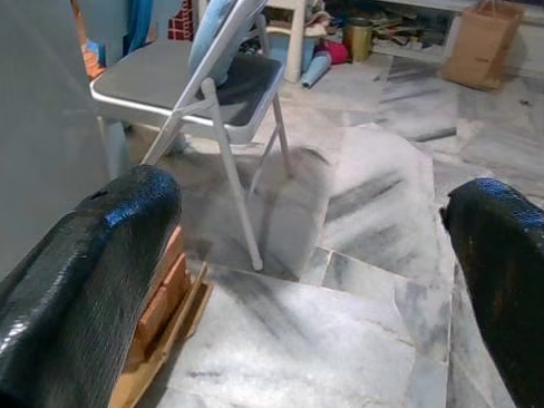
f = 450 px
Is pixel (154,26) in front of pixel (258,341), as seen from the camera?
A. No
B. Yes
A.
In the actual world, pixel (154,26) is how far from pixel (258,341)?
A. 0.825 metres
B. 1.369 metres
A.
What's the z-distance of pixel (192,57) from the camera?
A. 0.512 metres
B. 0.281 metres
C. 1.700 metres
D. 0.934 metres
D.
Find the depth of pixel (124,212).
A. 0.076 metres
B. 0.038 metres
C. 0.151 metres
A.
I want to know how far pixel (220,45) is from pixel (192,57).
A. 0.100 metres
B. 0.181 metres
B.
